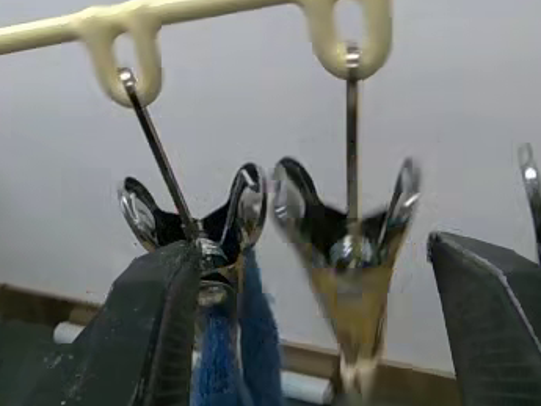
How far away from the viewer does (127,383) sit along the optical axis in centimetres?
6.6

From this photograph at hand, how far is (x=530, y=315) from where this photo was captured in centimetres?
7.3

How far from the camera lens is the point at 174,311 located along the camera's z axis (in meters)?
0.079

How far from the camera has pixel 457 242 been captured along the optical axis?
100mm

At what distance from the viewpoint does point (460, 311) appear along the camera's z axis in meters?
0.094

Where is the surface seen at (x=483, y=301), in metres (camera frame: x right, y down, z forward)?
(0.029, 0.014, 0.084)

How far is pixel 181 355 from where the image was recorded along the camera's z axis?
8.1 centimetres

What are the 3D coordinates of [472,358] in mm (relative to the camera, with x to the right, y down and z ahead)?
(29, 22, 88)

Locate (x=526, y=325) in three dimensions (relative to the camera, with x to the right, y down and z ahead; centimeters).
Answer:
(3.0, 1.4, 7.2)

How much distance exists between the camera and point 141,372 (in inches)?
2.62

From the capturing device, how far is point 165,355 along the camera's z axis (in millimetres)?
73

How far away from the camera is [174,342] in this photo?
77 mm
